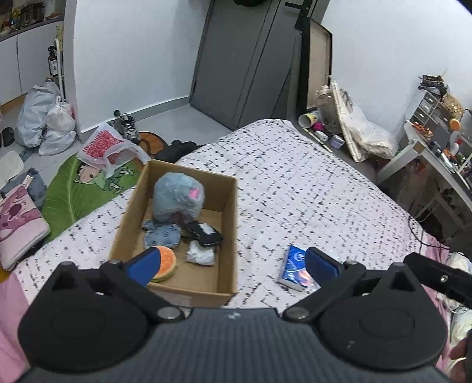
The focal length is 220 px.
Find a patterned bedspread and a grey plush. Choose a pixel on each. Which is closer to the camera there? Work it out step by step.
Patterned bedspread: pixel (300, 196), depth: about 51.1 cm
Grey plush: pixel (179, 196), depth: about 31.2 cm
Compare the depths: 31.2 < 51.1
Closer to the camera: grey plush
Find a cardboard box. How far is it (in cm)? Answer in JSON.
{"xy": [194, 285], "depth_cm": 31.1}
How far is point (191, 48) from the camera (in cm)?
126.4
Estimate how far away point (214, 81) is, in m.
1.411
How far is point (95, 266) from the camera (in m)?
0.283
